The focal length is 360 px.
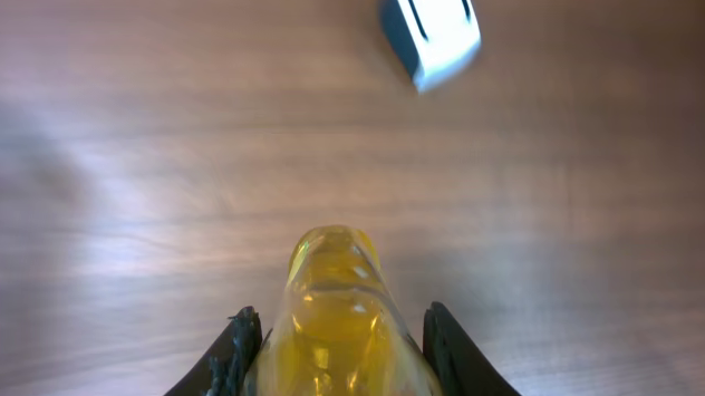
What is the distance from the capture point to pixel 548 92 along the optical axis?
19.90 inches

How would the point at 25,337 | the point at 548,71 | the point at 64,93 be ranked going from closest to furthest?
the point at 25,337 → the point at 64,93 → the point at 548,71

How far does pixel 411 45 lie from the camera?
1.351 ft

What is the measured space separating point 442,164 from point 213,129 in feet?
0.905

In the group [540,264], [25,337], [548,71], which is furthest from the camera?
[548,71]

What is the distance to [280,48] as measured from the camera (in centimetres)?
43.8

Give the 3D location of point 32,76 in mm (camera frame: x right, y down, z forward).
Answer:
(-335, -128, 379)

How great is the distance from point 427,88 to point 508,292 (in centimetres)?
27.7

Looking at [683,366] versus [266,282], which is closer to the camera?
[266,282]

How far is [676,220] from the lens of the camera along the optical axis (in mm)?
516

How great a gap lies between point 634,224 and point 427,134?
0.325 m

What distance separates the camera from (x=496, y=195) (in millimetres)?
465

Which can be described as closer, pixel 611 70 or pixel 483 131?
pixel 483 131

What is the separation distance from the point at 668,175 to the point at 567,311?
27.1cm

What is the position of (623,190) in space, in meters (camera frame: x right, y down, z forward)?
(0.383, -0.011, 0.506)

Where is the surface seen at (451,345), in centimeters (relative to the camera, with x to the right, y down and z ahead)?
(1.9, 2.8, 6.9)

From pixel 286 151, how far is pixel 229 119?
7.3 cm

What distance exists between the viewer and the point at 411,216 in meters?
0.437

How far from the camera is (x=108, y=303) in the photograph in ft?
1.177

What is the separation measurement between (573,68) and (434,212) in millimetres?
313

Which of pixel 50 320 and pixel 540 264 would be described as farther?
pixel 540 264

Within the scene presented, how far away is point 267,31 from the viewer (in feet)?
1.435

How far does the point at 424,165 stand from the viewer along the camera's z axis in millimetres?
451
